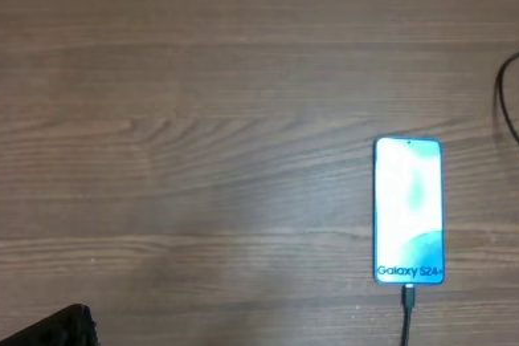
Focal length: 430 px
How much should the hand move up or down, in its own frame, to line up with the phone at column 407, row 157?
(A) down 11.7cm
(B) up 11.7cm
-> A
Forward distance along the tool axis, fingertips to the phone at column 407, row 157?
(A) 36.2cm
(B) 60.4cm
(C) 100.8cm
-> A
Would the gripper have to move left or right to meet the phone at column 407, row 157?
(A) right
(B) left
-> A
